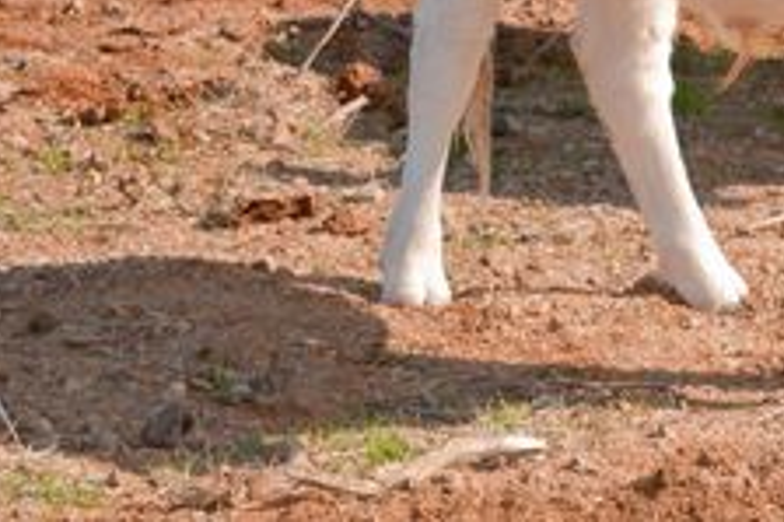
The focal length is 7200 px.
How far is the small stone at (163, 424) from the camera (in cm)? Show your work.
Edge pixels: (144, 447), (190, 403)
Physical size: about 14.3 cm
Apparent size = sqrt((190 - 144)^2 + (447 - 403)^2) = 64 px
Depth = focal length * physical size / apparent size = 7200 * 14.3 / 64 = 1608.8 cm
